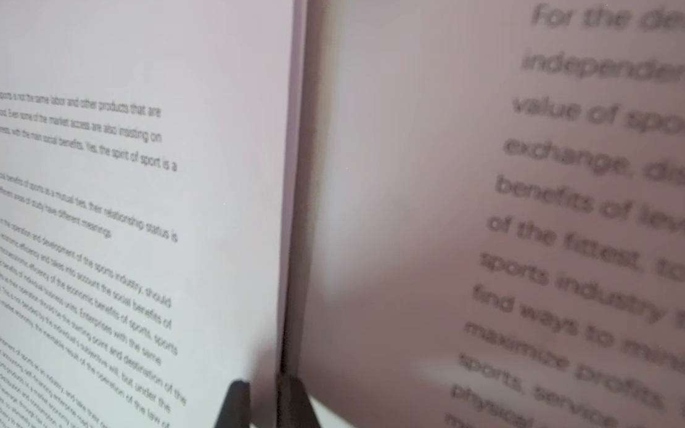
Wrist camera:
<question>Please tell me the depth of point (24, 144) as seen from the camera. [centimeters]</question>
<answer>I'd say 12.9 centimeters.</answer>
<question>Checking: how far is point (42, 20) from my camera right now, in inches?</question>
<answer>Depth: 4.4 inches.</answer>
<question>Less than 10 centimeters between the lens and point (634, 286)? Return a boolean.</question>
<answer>true</answer>
